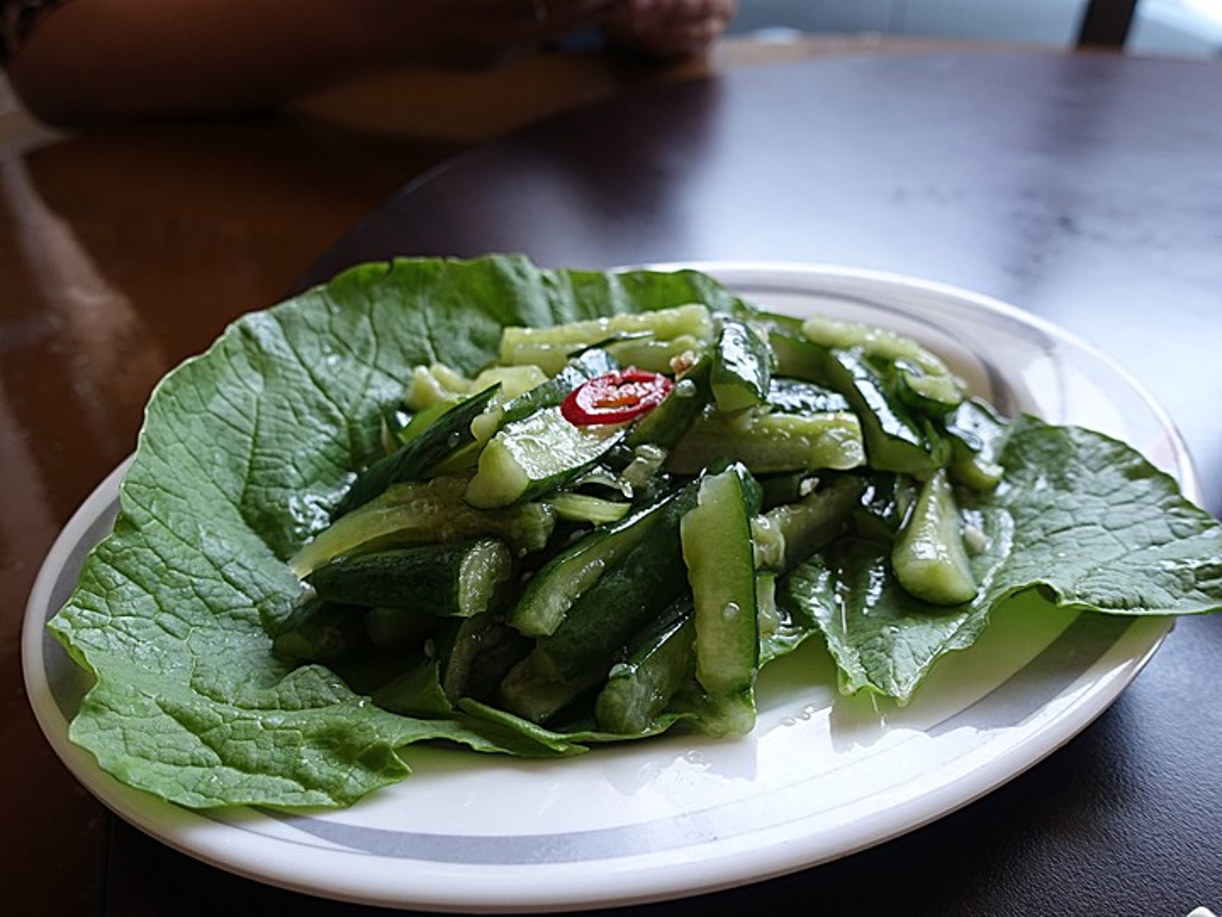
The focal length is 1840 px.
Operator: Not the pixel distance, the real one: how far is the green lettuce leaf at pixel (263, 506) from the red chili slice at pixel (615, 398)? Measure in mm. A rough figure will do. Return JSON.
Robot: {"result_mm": 90}
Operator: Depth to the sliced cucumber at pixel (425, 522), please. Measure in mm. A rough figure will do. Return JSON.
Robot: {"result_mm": 413}
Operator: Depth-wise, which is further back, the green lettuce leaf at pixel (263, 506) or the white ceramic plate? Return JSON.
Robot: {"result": "green lettuce leaf"}
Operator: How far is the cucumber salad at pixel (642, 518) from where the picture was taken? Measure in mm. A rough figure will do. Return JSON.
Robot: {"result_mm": 407}
